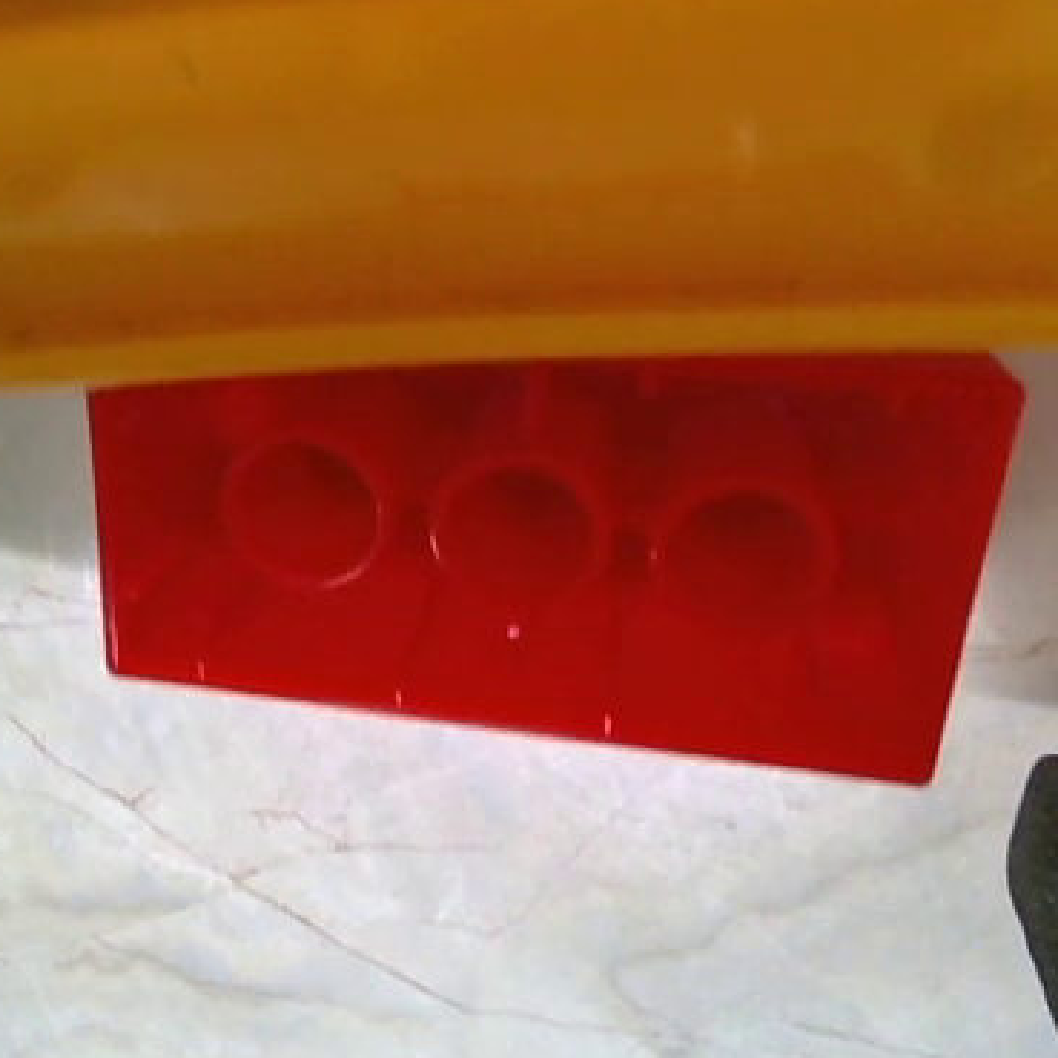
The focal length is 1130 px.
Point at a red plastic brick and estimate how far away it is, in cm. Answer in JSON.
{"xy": [718, 557], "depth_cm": 8.5}
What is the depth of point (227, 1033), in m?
0.135
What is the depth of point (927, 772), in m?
0.086
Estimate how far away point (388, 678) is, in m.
0.089
